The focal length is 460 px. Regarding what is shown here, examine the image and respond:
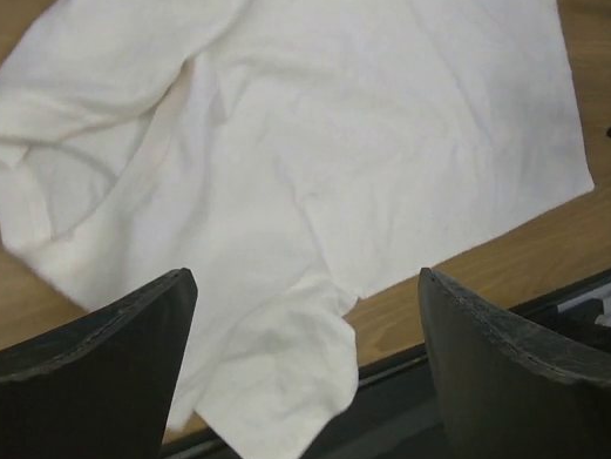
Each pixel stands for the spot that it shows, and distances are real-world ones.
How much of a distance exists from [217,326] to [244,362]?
0.143 feet

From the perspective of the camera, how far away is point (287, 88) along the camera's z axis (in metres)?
0.381

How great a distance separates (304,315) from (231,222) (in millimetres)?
95

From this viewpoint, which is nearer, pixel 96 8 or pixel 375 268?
pixel 96 8

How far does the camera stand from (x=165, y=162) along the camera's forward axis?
0.333 m

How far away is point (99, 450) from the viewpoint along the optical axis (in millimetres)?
88

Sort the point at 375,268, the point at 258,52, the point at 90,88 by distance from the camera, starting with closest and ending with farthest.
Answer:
the point at 90,88, the point at 258,52, the point at 375,268

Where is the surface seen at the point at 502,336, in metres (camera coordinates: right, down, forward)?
(0.038, 0.021, 0.087)

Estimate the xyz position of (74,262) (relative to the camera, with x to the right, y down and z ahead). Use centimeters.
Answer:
(-15.1, 2.1, 30.4)

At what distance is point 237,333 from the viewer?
1.148 feet

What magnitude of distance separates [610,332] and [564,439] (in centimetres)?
52.3

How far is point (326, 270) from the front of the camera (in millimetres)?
400

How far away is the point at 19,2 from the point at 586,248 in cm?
64.8

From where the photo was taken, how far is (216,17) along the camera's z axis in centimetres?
34.8

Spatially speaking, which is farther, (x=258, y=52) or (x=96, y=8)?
(x=258, y=52)

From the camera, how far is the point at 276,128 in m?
0.377

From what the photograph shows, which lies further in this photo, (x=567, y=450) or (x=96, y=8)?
(x=96, y=8)

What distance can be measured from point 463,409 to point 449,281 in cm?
3.6

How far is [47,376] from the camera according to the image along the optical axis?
72 mm

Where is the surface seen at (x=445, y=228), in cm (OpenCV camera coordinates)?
(14.4, -0.1, 46.9)

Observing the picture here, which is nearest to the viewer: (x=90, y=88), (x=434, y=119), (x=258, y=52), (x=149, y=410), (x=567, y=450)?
(x=567, y=450)

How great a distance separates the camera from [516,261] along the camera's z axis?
52.3 cm

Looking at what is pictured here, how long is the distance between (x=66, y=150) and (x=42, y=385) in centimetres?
27.7
